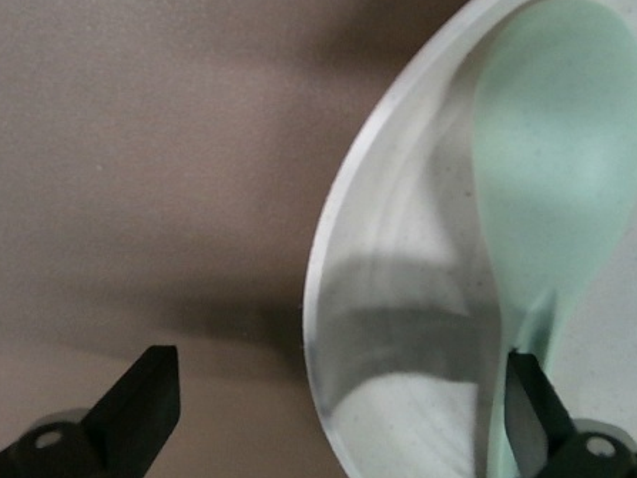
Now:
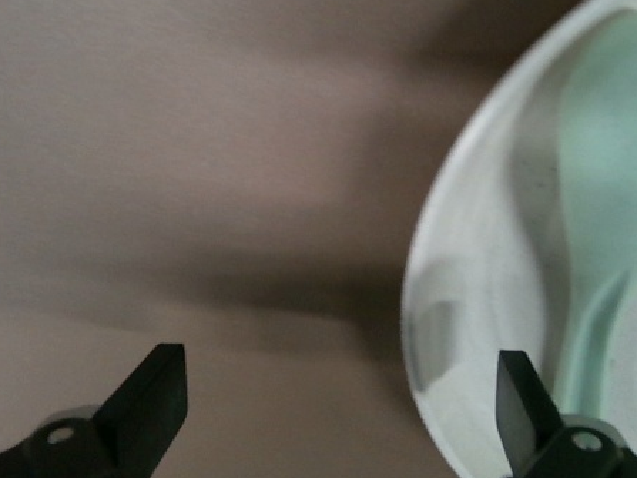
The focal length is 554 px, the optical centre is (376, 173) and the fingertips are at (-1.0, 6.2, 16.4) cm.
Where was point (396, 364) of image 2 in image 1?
[308, 393]
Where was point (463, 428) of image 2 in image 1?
[386, 460]
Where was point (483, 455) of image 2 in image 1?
out of view
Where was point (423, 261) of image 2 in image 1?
[325, 280]
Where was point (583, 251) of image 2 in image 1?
[507, 269]
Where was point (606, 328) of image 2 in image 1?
[543, 353]
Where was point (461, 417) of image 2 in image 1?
[383, 448]
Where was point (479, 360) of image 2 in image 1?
[405, 386]
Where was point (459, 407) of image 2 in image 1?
[382, 438]
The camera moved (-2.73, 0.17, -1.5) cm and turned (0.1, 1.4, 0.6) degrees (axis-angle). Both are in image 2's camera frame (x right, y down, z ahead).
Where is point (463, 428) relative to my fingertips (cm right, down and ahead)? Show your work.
In image 1: (386, 460)
Lens distortion: small
With the camera's turn undone = (386, 460) rotated by (-0.1, -1.4, -0.6) degrees = (375, 461)
Shift in x = 375 − 463 = -88 px
Pixels from centre = 375 − 376 = -1 px
Depth = (focal length × move right − pixels from centre × move ahead) / shift = (554 × (-2.73) − (-1) × (-1.5)) / (-88) = (-1512.42 − 1.5) / (-88) = -1513.92 / (-88) = 17.2 cm
Right of the camera = (x − centre x) × depth / focal length = (463 − 376) × 17.2 / 554 = 2.7 cm
Down from the camera = (y − centre y) × depth / focal length = (428 − 173) × 17.2 / 554 = 7.9 cm
From the fingertips = (right, down, depth) − fingertips = (2.7, 7.9, 17.2) − (-1.0, 6.2, 16.4) = (3.7, 1.7, 0.8) cm
Between the fingers? no
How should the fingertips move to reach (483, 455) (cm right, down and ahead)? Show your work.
In image 1: out of view, so can't triangulate
Depth ≈ 17.0 cm
Right of the camera = (x − centre x) × depth / focal length = (483 − 376) × 17.0 / 554 = 3.3 cm
Down from the camera = (y − centre y) × depth / focal length = (455 − 173) × 17.0 / 554 = 8.7 cm
From the fingertips = (right, down, depth) − fingertips = (3.3, 8.7, 17.0) − (-1.0, 6.2, 16.4) = (4.3, 2.5, 0.6) cm
Between the fingers? no
